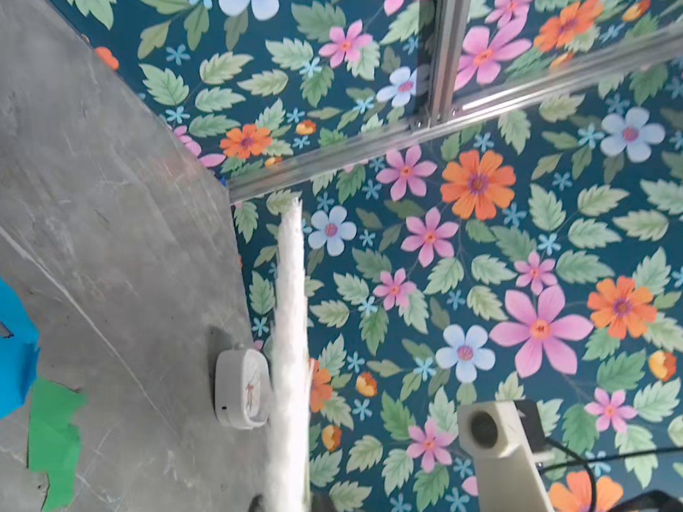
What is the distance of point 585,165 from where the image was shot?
73.1 centimetres

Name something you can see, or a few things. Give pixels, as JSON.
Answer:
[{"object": "bristles", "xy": [290, 327]}]

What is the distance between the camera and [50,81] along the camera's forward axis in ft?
1.086

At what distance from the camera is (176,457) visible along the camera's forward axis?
36.6 centimetres

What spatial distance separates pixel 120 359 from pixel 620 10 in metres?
0.784

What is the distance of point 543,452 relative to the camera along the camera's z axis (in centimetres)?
26.6

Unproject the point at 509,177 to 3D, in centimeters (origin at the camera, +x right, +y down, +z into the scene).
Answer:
(27.8, -12.1, 74.3)

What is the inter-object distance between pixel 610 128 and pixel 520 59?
19.0 centimetres

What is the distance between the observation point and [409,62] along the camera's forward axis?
633 mm

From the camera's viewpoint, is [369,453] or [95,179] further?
[369,453]

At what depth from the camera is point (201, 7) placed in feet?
1.476

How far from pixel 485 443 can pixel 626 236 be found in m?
0.572

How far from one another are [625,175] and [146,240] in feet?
2.386

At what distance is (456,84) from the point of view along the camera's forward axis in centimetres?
71.1

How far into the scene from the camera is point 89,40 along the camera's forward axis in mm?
435

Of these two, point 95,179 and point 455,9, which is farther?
point 455,9

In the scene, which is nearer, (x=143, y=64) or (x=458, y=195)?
(x=143, y=64)

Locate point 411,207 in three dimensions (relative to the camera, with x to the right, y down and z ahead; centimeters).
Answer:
(11.8, -7.7, 75.5)
